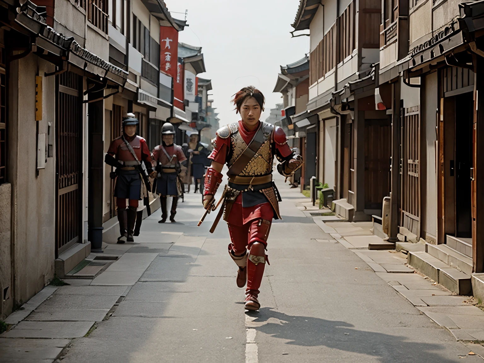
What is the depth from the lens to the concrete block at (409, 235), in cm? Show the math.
Opposite edges: (399, 229), (417, 241)
True size across the line of sight ~ 39.1 cm
Apparent size = sqrt((417 - 399)**2 + (241 - 229)**2) = 22 px
Focal length ~ 640 px
Distance = focal length * true size / apparent size = 640 * 39.1 / 22 = 1137.5 cm
